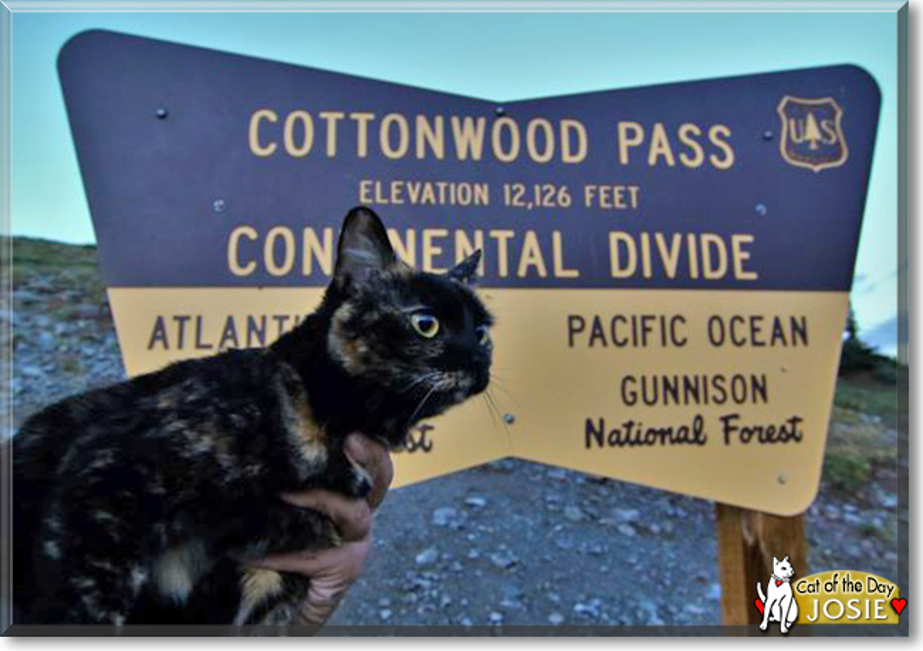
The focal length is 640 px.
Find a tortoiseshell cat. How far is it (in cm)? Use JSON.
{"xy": [235, 451], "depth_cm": 40.3}
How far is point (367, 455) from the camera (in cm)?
45.6
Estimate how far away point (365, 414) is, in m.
0.447
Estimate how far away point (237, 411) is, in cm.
41.5
